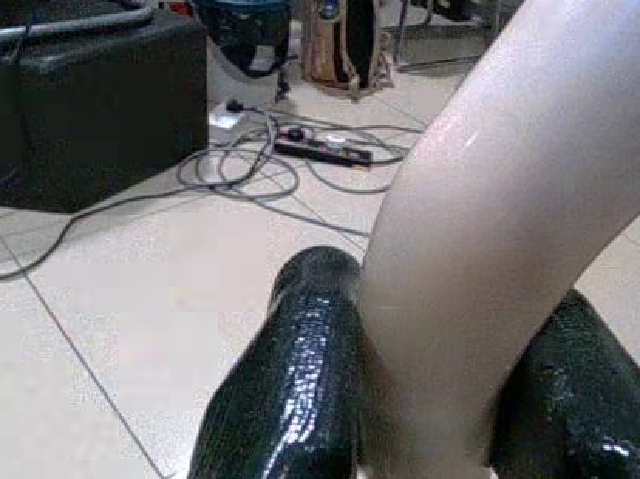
[request] How far is the point at (350, 51) from where the picture was taken?
[reply] 1597 mm
[request] does the point at (99, 186) exceed 2600 mm in distance from the camera
(yes/no)
[reply] no
[request] How far off is the point at (470, 257) from whoever took this picture?
[reply] 61 mm
[request] From the camera, how far is the point at (541, 246)?
[reply] 60 mm
[request] Looking at this photo, what's the depth of the point at (266, 5)?
[reply] 1350 mm
[request] Estimate how far from the lens the point at (183, 207) is.
[reply] 1176 mm
